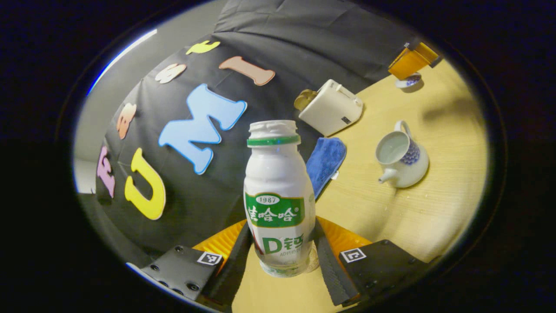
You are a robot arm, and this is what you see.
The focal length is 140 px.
please estimate depth for the surface at (x=159, y=161)
Report lengths in millimeters.
About 469 mm from the camera.
What's the distance from my viewpoint to the surface at (x=272, y=72)? Report lengths in millimeters.
Around 627 mm.
Distance of the surface at (x=247, y=117) from camera < 1000 mm? Return a boolean.
True
depth of the surface at (x=207, y=153)
Report lengths in millimeters.
I'd say 516 mm.
Calculate the distance from the surface at (x=159, y=161) to the surface at (x=164, y=127). Report lengths in millimeters.
The distance is about 189 mm.
I need the depth offset of the surface at (x=220, y=161) relative to the surface at (x=249, y=233), please. Report lengths in millimeters.
421 mm, approximately.
